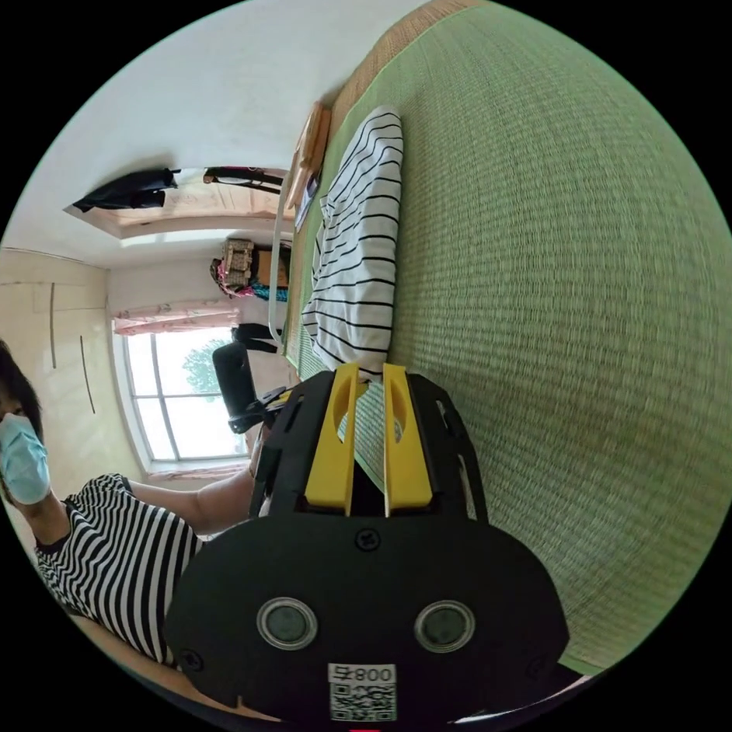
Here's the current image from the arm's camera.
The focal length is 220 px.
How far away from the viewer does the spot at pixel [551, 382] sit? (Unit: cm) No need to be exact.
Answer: 8
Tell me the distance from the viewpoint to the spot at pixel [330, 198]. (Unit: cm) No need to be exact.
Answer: 40
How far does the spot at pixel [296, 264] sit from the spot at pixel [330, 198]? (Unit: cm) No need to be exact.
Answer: 52
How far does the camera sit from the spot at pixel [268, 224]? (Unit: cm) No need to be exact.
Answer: 187
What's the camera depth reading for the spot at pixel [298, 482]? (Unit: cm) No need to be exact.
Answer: 6
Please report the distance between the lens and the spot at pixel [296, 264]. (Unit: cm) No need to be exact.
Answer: 86
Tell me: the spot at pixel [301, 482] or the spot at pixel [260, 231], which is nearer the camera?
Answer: spot at pixel [301, 482]
